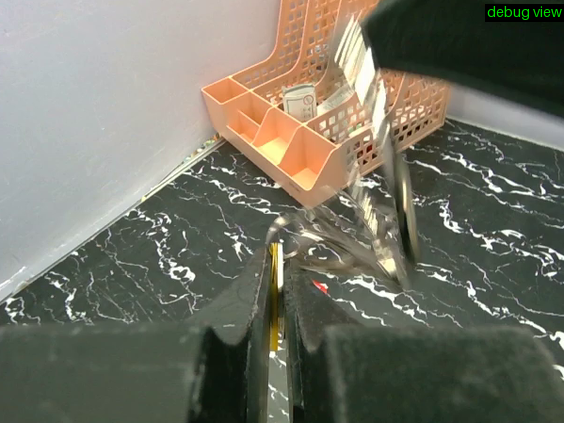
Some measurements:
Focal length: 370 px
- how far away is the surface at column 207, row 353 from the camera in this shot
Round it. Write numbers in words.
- Three centimetres.
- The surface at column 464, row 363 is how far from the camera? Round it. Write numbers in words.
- Three centimetres.
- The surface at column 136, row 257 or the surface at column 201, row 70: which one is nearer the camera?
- The surface at column 136, row 257.
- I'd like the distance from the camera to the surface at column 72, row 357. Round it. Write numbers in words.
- Three centimetres.
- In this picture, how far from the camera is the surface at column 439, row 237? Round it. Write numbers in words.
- Fifty-one centimetres.
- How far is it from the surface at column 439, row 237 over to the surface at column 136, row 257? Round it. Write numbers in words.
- Forty-four centimetres.
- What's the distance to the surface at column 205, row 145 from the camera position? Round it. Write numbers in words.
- Seventy-four centimetres.
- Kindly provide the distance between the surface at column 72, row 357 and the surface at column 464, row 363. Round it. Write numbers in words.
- Three centimetres.
